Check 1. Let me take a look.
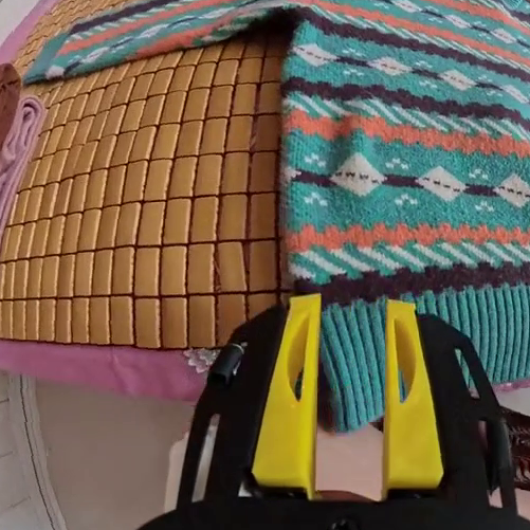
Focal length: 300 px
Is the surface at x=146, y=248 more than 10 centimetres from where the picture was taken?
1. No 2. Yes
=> 2
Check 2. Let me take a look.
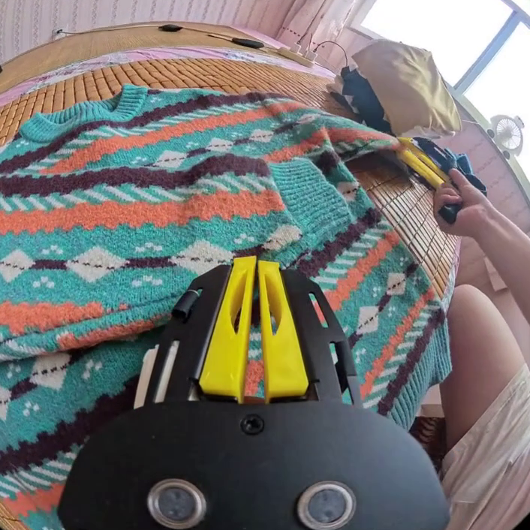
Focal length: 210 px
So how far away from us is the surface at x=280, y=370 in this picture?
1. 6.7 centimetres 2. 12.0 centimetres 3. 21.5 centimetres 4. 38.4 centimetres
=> 1
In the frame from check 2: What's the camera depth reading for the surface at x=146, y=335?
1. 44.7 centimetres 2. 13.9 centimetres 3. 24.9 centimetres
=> 2
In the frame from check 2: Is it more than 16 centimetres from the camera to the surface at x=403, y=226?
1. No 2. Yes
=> 2
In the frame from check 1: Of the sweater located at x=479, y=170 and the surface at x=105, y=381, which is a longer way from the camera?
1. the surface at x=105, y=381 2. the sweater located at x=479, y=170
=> 1
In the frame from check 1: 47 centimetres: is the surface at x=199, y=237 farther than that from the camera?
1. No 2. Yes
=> 1
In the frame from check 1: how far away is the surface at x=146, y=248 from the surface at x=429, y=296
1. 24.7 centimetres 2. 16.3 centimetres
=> 1
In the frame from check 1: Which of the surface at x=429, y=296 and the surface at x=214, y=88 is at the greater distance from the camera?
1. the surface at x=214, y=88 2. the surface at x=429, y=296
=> 1
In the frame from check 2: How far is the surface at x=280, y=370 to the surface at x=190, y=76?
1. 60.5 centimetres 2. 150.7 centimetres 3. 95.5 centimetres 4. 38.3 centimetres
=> 1
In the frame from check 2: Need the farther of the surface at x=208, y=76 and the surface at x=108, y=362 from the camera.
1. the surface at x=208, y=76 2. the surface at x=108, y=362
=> 1
